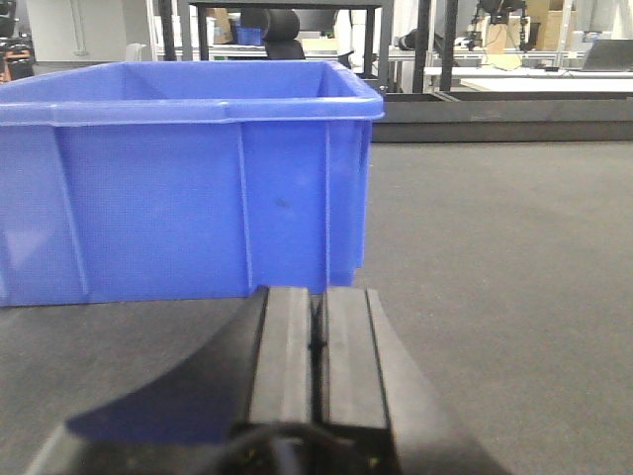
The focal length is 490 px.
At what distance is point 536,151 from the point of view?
951 mm

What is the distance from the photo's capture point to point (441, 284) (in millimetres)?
444

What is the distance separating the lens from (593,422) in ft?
0.947

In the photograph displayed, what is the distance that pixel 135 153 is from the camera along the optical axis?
1.190 ft

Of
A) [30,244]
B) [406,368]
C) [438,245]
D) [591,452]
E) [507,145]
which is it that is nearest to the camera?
[406,368]

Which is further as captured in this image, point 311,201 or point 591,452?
point 311,201

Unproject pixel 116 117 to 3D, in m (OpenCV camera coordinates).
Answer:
(-0.130, -0.068, 0.339)

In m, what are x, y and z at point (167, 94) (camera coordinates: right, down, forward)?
(-0.213, -0.189, 0.765)

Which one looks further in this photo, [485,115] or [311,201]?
[485,115]

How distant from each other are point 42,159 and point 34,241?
0.070 metres

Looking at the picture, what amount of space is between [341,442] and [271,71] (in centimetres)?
74.2

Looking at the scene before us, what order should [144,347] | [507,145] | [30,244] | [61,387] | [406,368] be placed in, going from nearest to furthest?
[406,368] → [61,387] → [144,347] → [30,244] → [507,145]

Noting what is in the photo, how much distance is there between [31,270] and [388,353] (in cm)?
38.5

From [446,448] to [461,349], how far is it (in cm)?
30.7

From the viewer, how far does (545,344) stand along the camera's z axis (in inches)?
14.17

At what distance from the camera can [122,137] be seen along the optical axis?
0.356 metres

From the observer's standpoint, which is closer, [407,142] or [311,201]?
[311,201]

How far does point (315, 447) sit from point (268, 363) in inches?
0.69

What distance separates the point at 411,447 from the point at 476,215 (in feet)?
1.937

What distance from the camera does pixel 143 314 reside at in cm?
39.8

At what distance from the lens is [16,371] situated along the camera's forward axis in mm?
330

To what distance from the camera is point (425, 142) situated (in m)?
1.047

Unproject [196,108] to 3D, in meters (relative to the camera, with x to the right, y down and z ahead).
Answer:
(-0.075, -0.075, 0.341)
